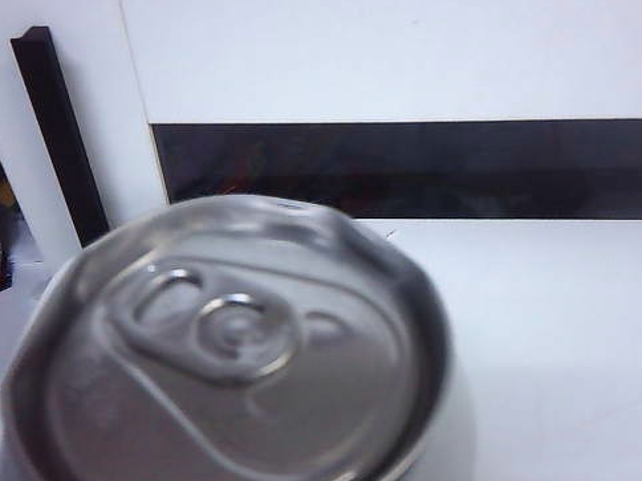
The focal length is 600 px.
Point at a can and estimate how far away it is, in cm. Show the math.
Pixel: (236, 382)
Edges: (3, 387), (467, 387)
Span in pixels = 467 - 3 = 464 px
Physical span ≈ 15.8 cm
Distance = focal length × physical span / span in pixels = 600 × 15.8 / 464 = 20.4 cm
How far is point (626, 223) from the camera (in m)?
0.287
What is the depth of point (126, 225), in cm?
26.9
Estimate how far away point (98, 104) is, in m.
0.256
